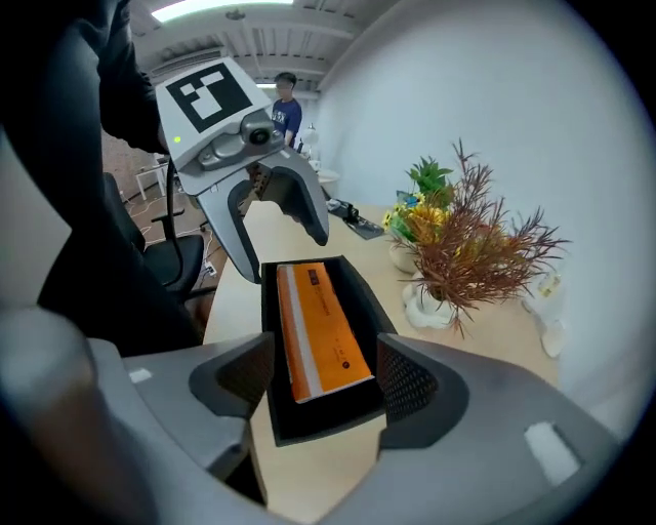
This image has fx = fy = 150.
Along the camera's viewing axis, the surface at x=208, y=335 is 20.2 cm out.
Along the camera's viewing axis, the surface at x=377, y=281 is 35.2 cm out.
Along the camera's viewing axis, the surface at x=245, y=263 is 12.0 cm out.
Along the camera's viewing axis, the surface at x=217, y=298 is 25.6 cm out.
